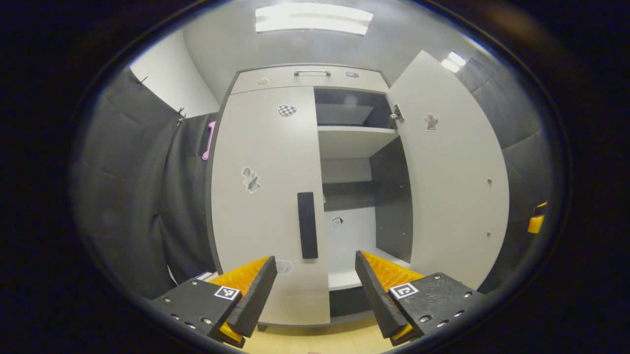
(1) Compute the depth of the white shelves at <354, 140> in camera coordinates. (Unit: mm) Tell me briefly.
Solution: In camera coordinates, the white shelves at <354, 140> has a depth of 448 mm.
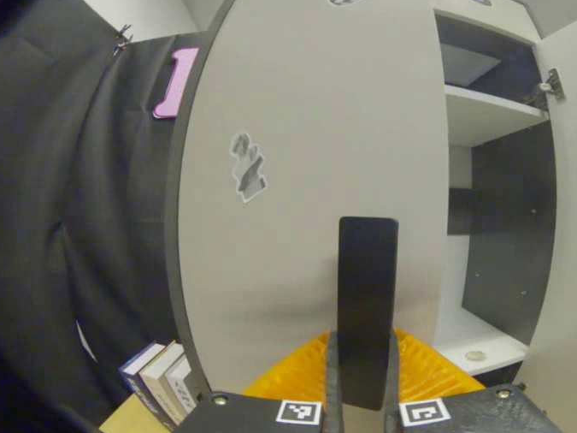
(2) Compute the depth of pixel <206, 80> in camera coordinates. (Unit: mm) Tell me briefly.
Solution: In camera coordinates, pixel <206, 80> has a depth of 260 mm.
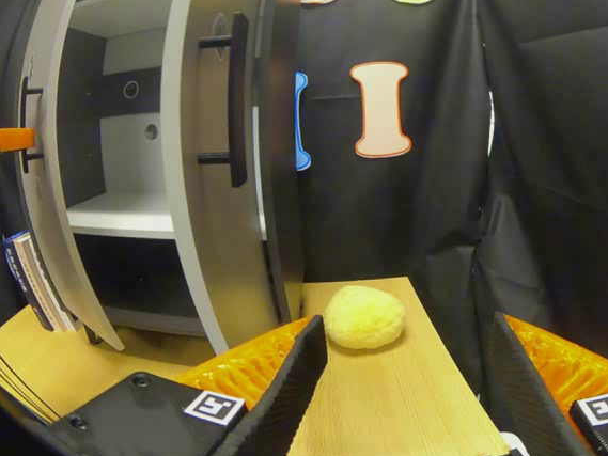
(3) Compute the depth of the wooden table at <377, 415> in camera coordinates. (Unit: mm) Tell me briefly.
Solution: In camera coordinates, the wooden table at <377, 415> has a depth of 153 mm.
